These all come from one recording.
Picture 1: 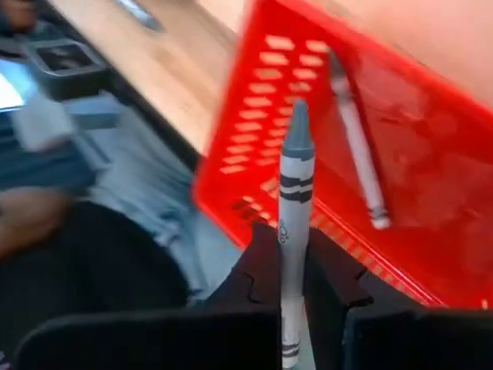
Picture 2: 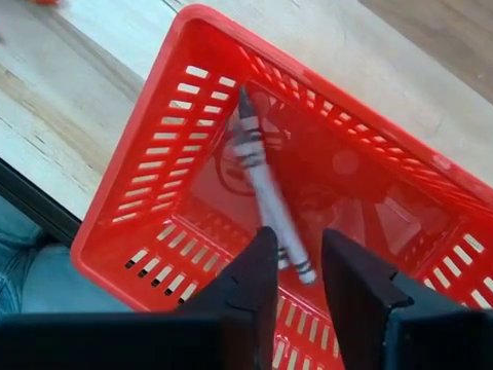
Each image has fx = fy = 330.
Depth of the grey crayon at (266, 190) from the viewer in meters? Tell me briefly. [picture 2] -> It's roughly 0.164 m from the lens.
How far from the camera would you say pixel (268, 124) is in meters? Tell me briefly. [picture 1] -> That's 0.171 m.
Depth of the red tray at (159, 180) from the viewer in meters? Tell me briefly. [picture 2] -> Somewhere near 0.153 m.
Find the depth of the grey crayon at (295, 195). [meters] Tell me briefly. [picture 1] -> I'd say 0.082 m.
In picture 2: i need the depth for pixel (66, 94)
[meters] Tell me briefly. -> The depth is 0.189 m.
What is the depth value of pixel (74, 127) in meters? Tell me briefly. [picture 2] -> Its depth is about 0.194 m.
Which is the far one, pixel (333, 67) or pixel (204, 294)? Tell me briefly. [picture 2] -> I'd go with pixel (333, 67).
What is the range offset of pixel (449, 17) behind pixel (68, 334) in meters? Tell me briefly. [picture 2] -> Pixel (449, 17) is 0.096 m farther back.
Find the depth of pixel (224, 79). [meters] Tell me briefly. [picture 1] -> Pixel (224, 79) sits about 0.218 m away.
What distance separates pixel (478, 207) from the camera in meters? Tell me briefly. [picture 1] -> I'd estimate 0.140 m.
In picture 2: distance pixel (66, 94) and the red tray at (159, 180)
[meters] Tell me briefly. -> Roughly 0.085 m.
